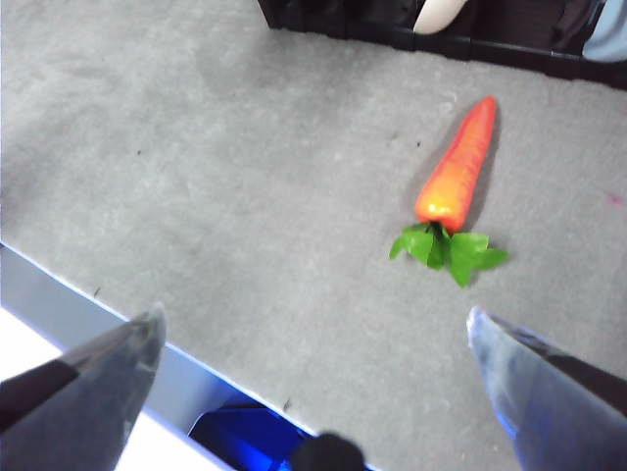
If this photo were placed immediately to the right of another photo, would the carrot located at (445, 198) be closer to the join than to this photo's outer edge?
No.

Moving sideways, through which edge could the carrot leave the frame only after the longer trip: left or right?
Left.

